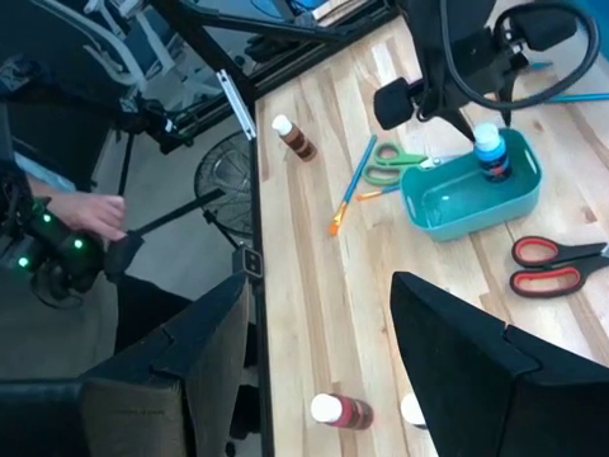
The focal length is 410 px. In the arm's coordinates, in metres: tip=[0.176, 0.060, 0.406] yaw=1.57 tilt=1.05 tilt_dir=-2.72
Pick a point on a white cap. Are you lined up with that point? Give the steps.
White cap: at (325, 405)
Going straight down, the gripper lands at: (548, 424)
Offset right in the image ≈ -0.189 m
Offset up in the image ≈ 0.021 m
Image right, in the arm's axes = (cos(yaw), sin(yaw)) = (cos(1.57), sin(1.57)) = (0.001, 1.000)
Image up, in the arm's axes = (-sin(yaw), cos(yaw)) = (-1.000, 0.001)
Move = offset right · image right + offset up · image up = -0.189 · (0.001, 1.000) + 0.021 · (-1.000, 0.001) = (-0.021, -0.189) m
Target = tip + move = (0.176, 0.060) + (-0.021, -0.189) = (0.155, -0.129) m
Length of the move = √((-0.021)² + (-0.189)²) = 0.190 m
Lined up (within 0.02 m)? 0.190 ≥ 0.02, so no
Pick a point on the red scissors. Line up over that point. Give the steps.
Red scissors: at (557, 272)
Going straight down, the gripper lands at: (548, 424)
Offset right in the image ≈ 0.052 m
Offset up in the image ≈ 0.147 m
Image right, in the arm's axes = (cos(yaw), sin(yaw)) = (cos(1.57), sin(1.57)) = (0.001, 1.000)
Image up, in the arm's axes = (-sin(yaw), cos(yaw)) = (-1.000, 0.001)
Move = offset right · image right + offset up · image up = 0.052 · (0.001, 1.000) + 0.147 · (-1.000, 0.001) = (-0.147, 0.052) m
Target = tip + move = (0.176, 0.060) + (-0.147, 0.052) = (0.029, 0.112) m
Length of the move = √((-0.147)² + 0.052²) = 0.156 m
Already lined up (within 0.02 m)? 0.156 ≥ 0.02, so no
